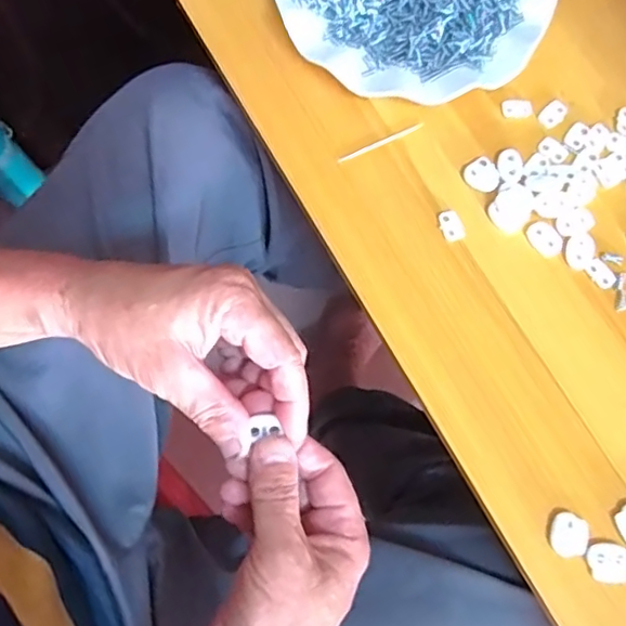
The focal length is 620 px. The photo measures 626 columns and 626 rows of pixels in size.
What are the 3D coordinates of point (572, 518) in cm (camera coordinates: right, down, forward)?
(14.5, 11.5, 34.5)

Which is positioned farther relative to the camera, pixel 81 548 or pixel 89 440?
pixel 89 440

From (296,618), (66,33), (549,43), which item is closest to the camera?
(296,618)

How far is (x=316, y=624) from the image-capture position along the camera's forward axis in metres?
0.285

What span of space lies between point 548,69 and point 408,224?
152 millimetres

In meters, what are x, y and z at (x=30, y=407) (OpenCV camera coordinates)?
(-0.196, 0.066, 0.428)

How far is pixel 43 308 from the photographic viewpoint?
1.004ft

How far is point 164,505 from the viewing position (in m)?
0.481

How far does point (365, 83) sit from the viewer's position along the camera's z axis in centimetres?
40.1

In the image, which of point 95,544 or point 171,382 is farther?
point 95,544

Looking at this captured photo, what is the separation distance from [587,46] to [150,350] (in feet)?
1.208

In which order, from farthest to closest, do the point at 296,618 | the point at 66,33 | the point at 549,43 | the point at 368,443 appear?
the point at 66,33 → the point at 368,443 → the point at 549,43 → the point at 296,618

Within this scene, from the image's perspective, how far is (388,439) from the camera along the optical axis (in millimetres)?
591

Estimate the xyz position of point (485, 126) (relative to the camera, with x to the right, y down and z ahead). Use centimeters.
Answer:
(11.4, -12.3, 40.6)

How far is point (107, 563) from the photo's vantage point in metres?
0.394

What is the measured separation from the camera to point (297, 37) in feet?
1.331

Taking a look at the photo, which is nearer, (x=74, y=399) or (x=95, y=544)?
(x=95, y=544)

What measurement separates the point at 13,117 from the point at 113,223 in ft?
1.473

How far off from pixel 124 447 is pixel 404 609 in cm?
22.2

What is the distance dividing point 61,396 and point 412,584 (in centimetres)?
27.2

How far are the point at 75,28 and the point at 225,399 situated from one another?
23.57 inches

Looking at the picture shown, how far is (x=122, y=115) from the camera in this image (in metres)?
0.454

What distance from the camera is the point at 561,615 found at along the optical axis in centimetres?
33.1
